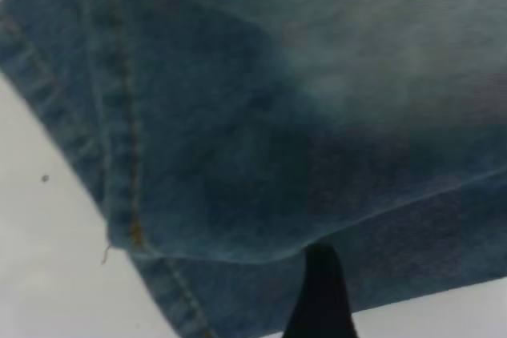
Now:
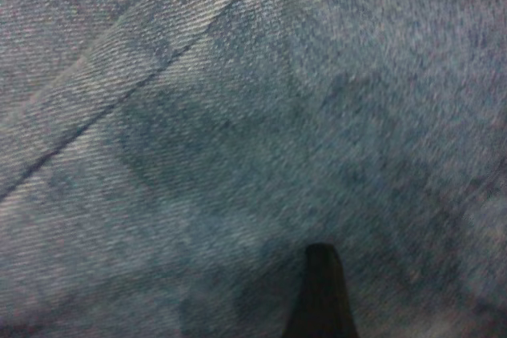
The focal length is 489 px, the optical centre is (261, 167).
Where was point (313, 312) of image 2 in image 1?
on the gripper
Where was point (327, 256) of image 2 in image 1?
on the gripper
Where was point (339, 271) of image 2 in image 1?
on the gripper
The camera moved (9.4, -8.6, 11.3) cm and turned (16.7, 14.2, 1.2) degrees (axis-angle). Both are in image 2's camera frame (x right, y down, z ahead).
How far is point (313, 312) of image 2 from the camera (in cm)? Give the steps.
In image 1: it moves with the camera, so can't triangulate
Estimated depth: about 9.4 cm
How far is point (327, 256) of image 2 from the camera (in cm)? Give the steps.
In image 1: it moves with the camera, so can't triangulate
Estimated depth: about 11.7 cm
